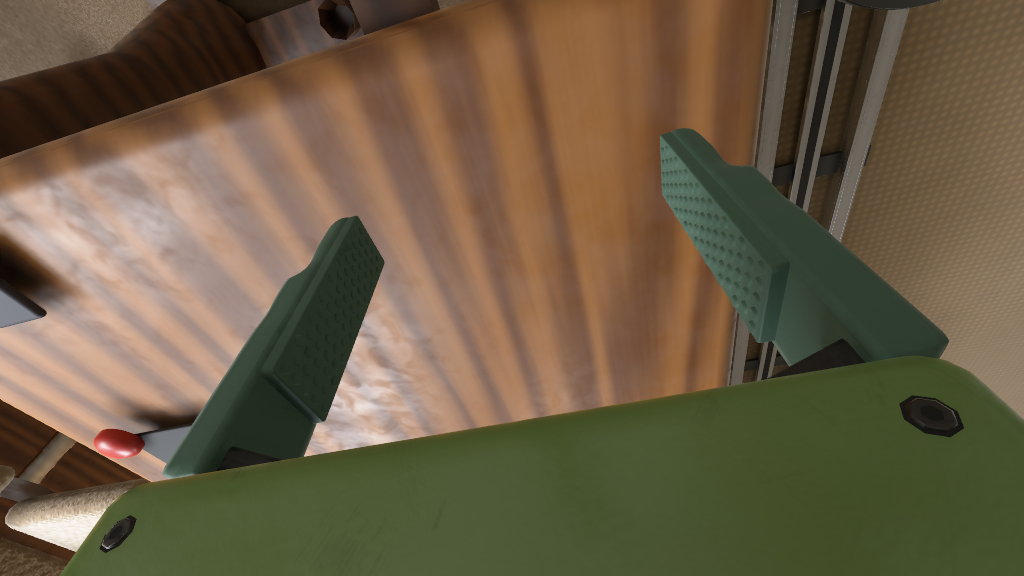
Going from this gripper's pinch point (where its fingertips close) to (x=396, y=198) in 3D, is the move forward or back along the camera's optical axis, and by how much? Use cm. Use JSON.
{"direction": "forward", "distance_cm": 15.5}

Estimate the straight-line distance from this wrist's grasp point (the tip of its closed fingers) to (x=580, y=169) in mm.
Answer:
161

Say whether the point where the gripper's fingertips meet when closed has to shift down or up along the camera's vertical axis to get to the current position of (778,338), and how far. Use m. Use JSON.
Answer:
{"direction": "down", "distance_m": 0.040}

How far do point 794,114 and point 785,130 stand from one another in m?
0.039

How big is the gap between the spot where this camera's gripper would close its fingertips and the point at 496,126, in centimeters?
14.5

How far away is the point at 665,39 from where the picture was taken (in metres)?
0.237

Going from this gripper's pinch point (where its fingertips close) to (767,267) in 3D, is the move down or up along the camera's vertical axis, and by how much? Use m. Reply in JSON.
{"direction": "down", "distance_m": 0.025}

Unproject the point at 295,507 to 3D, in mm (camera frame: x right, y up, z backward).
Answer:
(-26, -26, -49)

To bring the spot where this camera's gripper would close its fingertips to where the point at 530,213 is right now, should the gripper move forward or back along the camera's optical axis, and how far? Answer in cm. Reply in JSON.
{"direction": "forward", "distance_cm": 16.5}

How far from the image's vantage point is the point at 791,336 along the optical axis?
0.080 m

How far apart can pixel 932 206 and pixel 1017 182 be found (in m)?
0.205

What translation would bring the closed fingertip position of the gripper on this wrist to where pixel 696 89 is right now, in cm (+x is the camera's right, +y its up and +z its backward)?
(11.6, 9.4, -11.1)

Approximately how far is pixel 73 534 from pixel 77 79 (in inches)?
56.52

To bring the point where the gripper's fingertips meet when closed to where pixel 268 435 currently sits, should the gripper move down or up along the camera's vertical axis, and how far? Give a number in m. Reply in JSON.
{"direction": "down", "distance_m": 0.062}

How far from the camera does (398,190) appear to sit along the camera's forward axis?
29.5 cm

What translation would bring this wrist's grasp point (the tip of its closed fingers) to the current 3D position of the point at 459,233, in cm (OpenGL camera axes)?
(-4.0, 1.3, -17.5)

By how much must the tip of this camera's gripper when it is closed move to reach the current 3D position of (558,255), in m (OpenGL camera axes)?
(0.039, -0.003, -0.190)

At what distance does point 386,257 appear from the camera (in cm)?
33.2

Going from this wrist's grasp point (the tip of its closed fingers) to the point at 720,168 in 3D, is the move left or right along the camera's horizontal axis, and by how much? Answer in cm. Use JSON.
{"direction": "right", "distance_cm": 5.4}

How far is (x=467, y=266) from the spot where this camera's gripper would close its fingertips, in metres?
0.199
